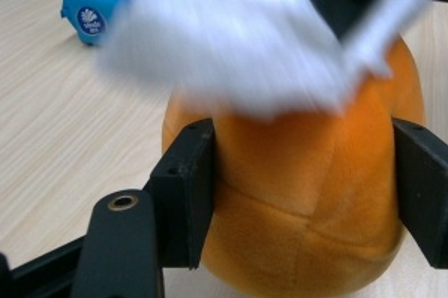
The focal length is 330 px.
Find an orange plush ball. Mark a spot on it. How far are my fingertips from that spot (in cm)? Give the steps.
Where the fingertips would meet: pixel (300, 141), depth ≈ 11.4 cm
Orange plush ball: pixel (304, 237), depth ≈ 7.4 cm
Forward = object depth − fingertip depth = 7.4 − 11.4 = -4.0 cm
Right of the fingertips ≈ -0.2 cm
Down from the fingertips ≈ 1.9 cm
Distance = √(forward² + right² + down²) = √((-4.0)² + (-0.2)² + 1.9²) = 4.4 cm
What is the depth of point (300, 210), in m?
0.075
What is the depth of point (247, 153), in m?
0.079
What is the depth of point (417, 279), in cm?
16.5
